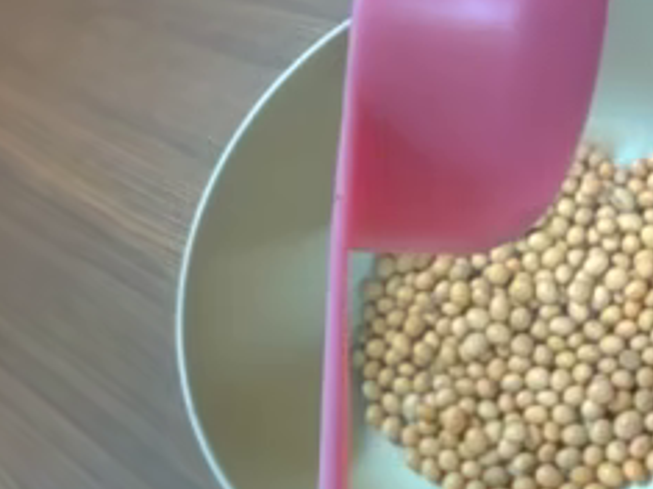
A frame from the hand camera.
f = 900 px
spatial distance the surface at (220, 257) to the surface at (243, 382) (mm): 38
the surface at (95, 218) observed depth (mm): 440
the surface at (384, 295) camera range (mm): 288
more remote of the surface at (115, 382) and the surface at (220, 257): surface at (115, 382)
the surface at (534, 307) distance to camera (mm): 254
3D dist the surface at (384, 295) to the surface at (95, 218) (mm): 203
